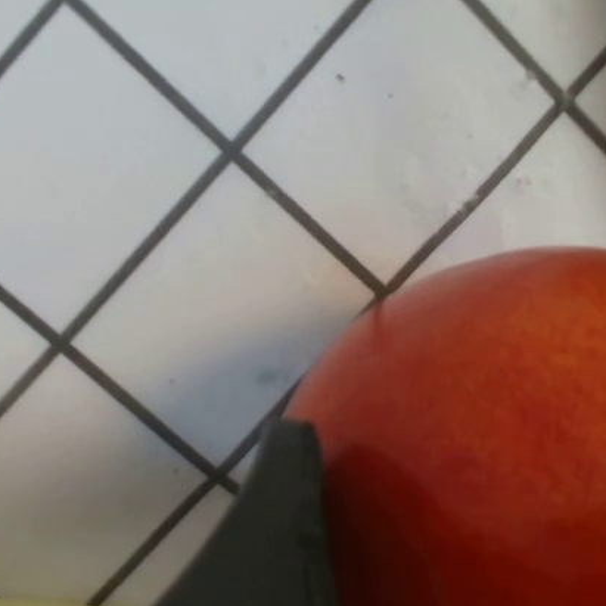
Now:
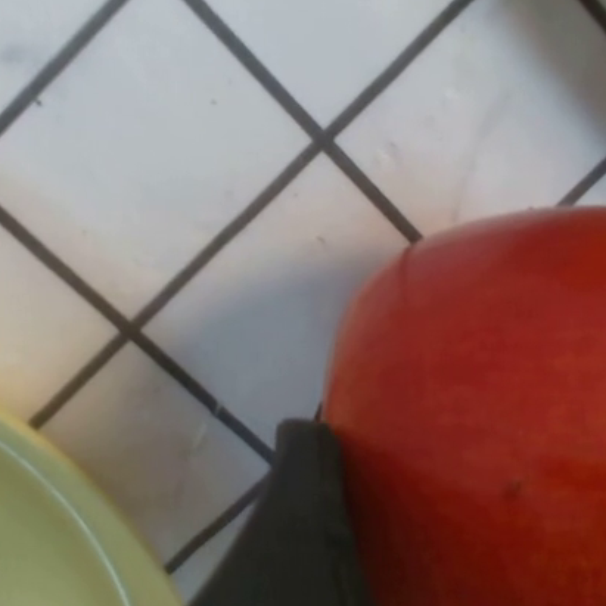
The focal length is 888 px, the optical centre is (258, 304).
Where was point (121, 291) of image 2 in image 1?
hidden
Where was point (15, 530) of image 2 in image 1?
out of view
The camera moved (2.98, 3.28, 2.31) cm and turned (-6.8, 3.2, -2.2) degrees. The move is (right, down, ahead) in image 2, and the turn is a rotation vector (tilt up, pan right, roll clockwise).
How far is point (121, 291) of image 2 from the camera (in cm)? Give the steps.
Same point in image 1: hidden, so can't triangulate
Depth ≈ 15.5 cm
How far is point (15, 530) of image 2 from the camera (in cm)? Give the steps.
Same point in image 1: out of view, so can't triangulate
Depth ≈ 16.2 cm
